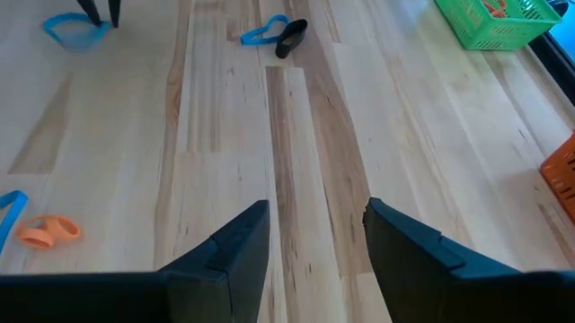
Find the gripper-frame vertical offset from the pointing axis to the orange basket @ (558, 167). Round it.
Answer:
Go 5 cm down.
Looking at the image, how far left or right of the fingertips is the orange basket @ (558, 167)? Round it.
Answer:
Estimate: 26 cm to the right.
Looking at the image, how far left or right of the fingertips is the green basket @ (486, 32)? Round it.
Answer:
Estimate: 24 cm to the right.
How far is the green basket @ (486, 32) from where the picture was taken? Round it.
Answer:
The depth is 38 cm.
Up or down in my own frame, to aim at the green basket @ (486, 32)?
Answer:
Up, toward the green basket @ (486, 32).
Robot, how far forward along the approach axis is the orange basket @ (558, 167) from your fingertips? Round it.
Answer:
18 cm.
